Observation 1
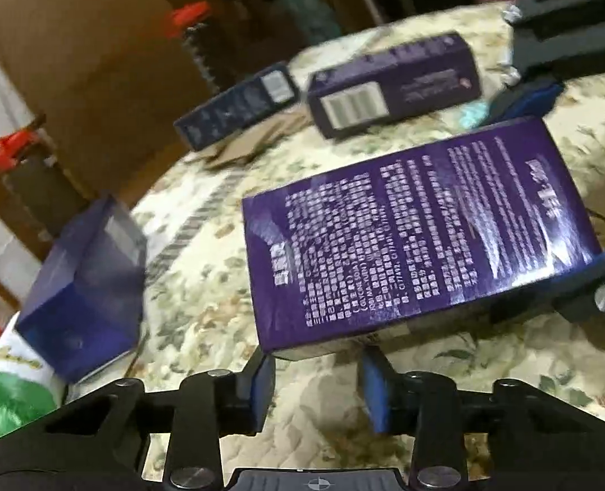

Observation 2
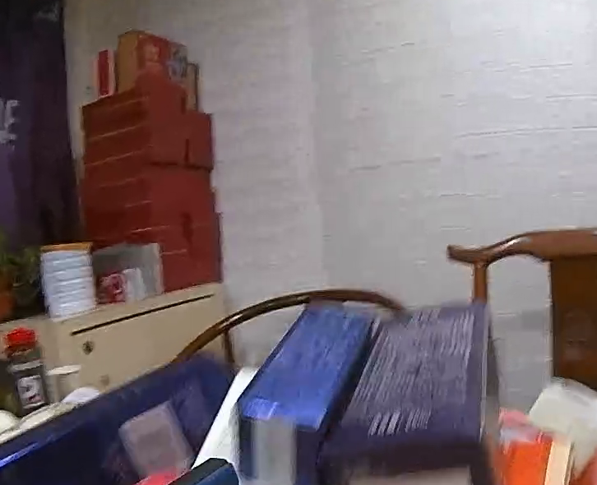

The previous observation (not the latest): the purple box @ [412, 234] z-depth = 0.13 metres.
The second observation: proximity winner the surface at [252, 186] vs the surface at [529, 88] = The surface at [529, 88].
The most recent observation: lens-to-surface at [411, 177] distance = 1.58 metres.
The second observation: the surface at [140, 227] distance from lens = 1.59 metres.
